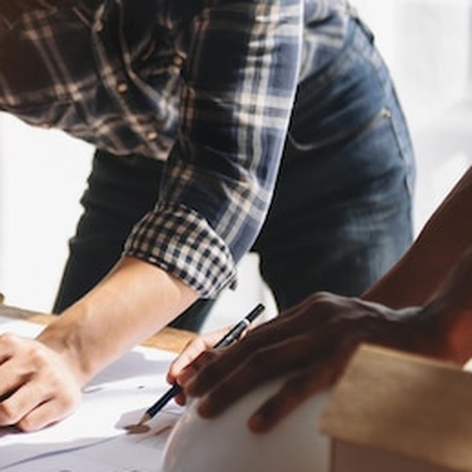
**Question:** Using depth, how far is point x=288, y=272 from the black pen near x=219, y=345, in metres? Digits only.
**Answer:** 0.46

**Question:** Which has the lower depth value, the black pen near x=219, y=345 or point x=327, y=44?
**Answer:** black pen near x=219, y=345

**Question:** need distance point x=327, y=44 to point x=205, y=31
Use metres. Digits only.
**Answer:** 0.29

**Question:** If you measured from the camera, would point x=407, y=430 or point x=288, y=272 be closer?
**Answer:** point x=407, y=430

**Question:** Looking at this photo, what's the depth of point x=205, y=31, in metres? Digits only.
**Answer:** 2.29

